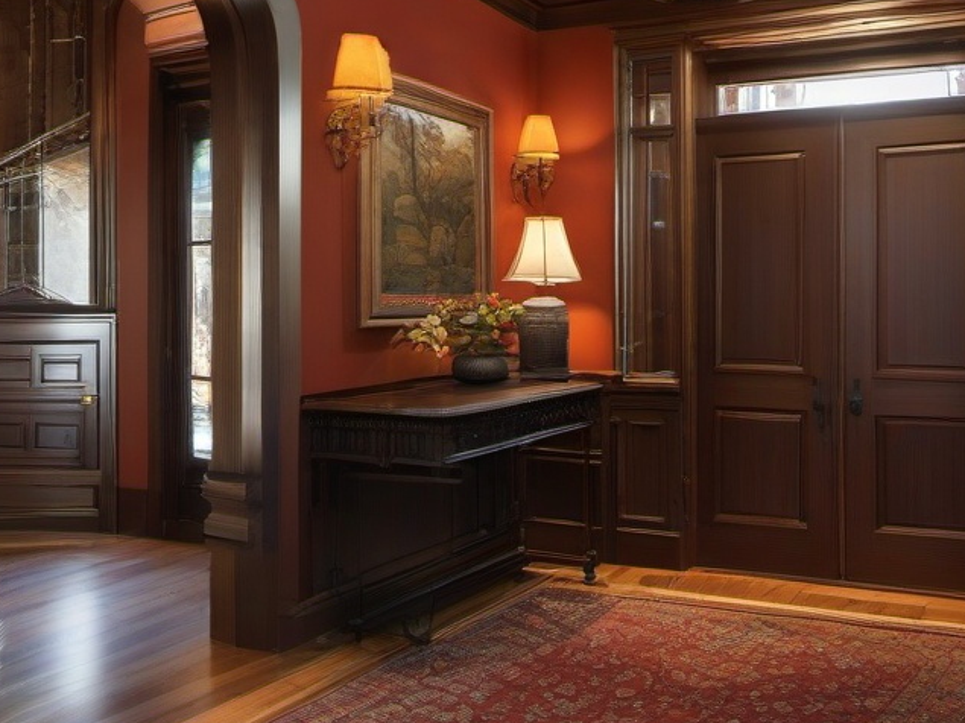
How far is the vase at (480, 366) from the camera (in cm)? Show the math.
Edges: (451, 368), (510, 369)
True span ≈ 26.3 cm
Span in pixels = √((510 - 451)² + (369 - 368)²) = 59 px
Focal length ≈ 1180 px
Depth = focal length × true span / span in pixels = 1180 × 26.3 / 59 = 526.0 cm
